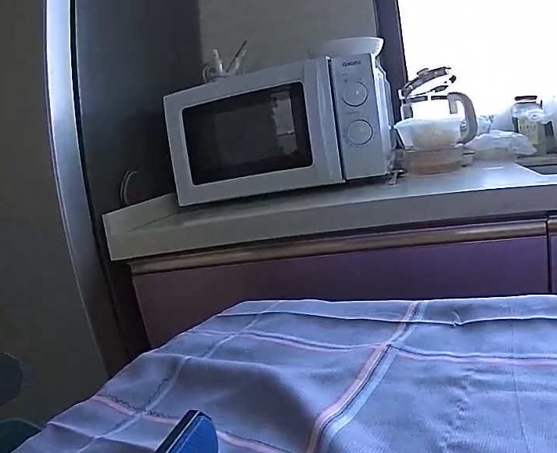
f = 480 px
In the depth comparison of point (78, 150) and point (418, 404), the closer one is point (418, 404).
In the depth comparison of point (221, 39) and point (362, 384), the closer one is point (362, 384).
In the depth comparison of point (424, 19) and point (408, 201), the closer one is point (408, 201).
